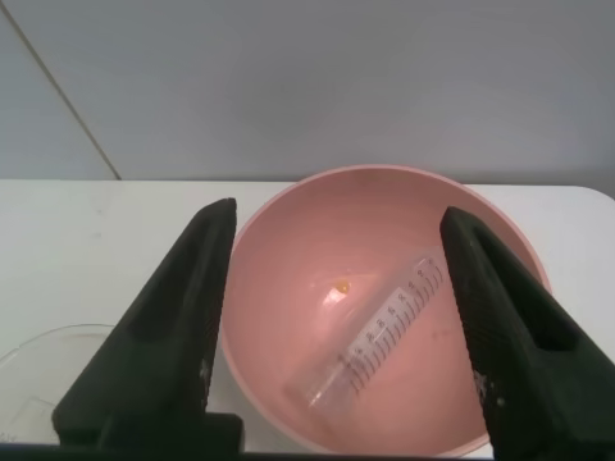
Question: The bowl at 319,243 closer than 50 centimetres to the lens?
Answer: Yes.

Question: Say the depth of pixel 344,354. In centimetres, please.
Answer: 22.9 centimetres.

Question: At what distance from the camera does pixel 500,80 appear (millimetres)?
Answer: 246 millimetres.

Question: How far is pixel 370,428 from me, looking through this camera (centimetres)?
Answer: 20.8 centimetres.

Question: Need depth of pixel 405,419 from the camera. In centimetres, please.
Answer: 21.1 centimetres.

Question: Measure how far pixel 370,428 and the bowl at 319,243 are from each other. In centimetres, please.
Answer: 10.3 centimetres.

